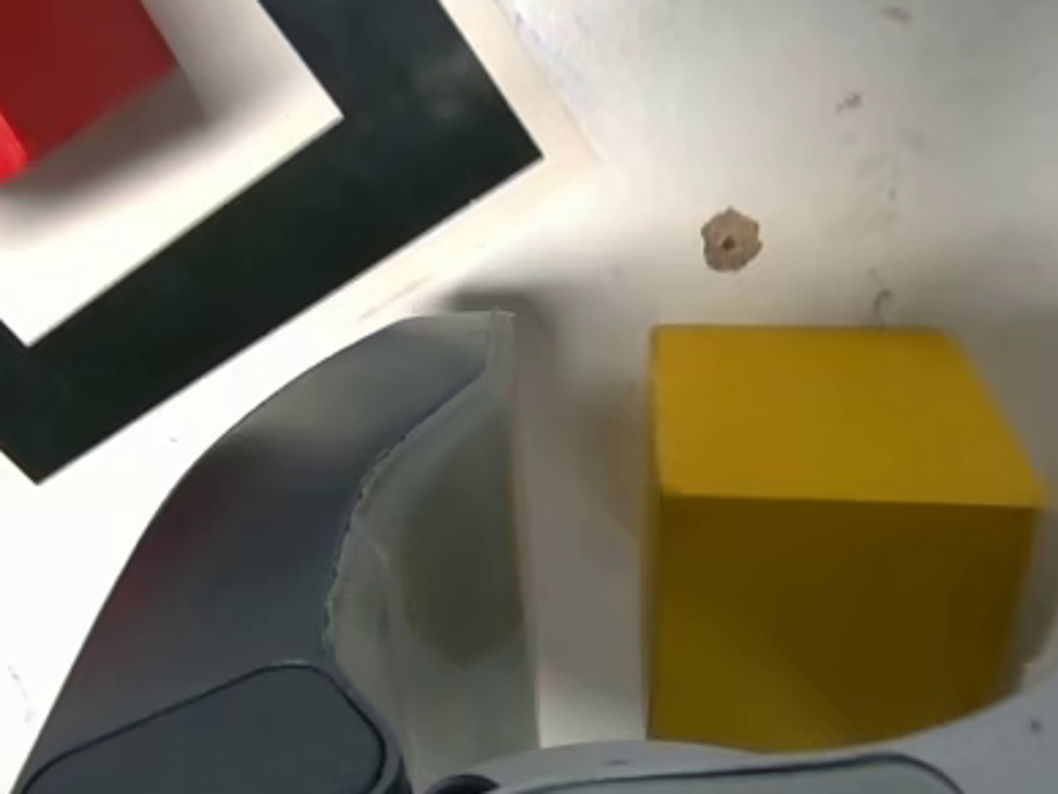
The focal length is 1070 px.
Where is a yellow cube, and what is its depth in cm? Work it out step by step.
Pixel: (843, 478)
Edge pixels: (649, 535), (1028, 545)
Apparent size = √((1028 - 649)² + (545 - 535)²) = 379 px
Actual size ≈ 3.8 cm
Depth = focal length × actual size / apparent size = 1070 × 3.8 / 379 = 10.7 cm
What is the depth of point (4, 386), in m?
0.161
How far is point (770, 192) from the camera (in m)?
0.135
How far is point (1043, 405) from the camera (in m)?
0.146
